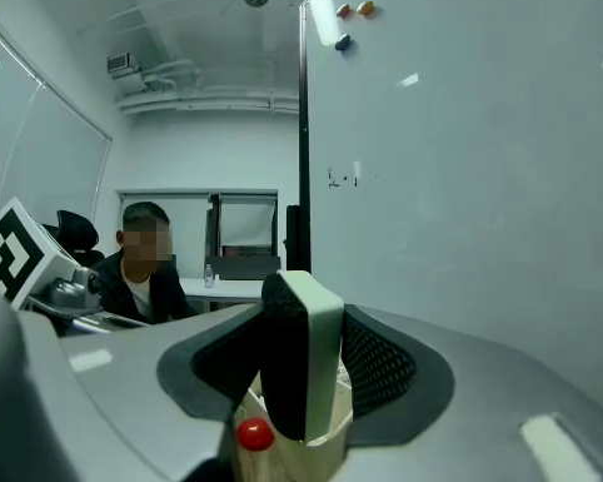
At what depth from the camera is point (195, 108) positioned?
184.7 centimetres

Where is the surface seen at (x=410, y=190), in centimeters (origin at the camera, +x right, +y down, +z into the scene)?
(9.4, -4.1, 14.3)

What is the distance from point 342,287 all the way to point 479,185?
0.159 m

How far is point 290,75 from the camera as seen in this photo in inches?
78.25

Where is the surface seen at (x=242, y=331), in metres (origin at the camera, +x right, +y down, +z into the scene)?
(-0.028, 0.043, 0.084)

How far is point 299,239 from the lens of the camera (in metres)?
0.258

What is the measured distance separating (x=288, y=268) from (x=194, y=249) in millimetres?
2254

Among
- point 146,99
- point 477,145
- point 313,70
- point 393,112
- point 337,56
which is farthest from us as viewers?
point 146,99

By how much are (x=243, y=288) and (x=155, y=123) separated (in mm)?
2501

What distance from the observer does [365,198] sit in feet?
0.592

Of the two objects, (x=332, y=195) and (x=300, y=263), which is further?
(x=300, y=263)

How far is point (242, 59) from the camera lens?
67.76 inches

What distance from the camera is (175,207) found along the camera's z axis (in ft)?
6.802

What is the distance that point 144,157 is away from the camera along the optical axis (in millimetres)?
1917

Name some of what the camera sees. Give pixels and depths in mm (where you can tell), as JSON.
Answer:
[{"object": "small red ball", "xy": [254, 436]}, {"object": "eraser", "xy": [304, 358], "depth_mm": 92}, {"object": "box", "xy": [325, 461]}]

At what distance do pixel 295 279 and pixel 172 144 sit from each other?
2.793m

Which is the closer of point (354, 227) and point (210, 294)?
point (354, 227)

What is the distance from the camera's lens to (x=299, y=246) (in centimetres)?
25.7
